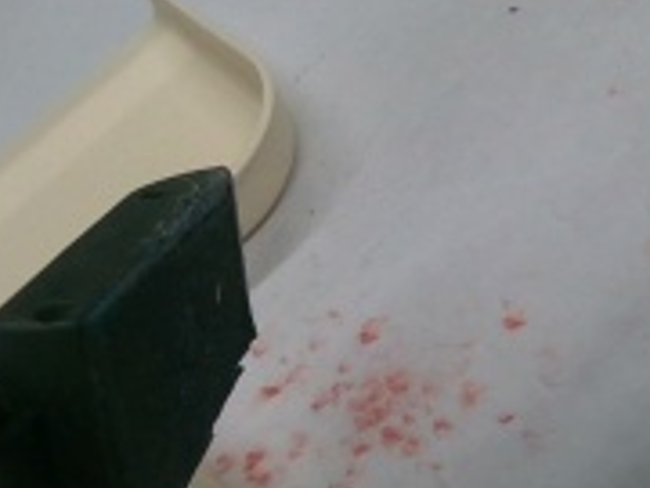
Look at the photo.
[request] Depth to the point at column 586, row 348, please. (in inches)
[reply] Maybe 5.9in.
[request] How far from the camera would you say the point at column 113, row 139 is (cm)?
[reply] It's roughly 24.8cm from the lens.
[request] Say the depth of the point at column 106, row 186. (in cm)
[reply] Roughly 23.7cm.
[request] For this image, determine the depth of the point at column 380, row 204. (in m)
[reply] Approximately 0.194m.
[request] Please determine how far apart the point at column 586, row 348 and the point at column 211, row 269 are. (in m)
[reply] I'd say 0.083m.
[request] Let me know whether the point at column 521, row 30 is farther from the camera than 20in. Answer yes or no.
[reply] no
